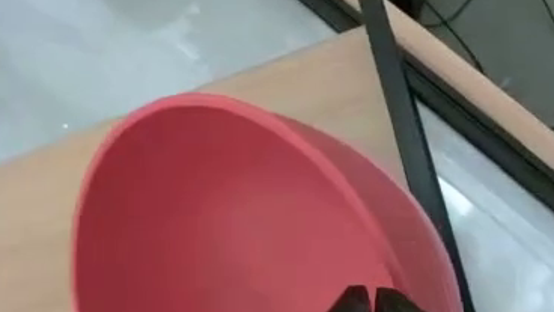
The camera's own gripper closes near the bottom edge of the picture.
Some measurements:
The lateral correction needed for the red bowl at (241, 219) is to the left.
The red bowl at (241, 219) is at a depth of 18 centimeters.
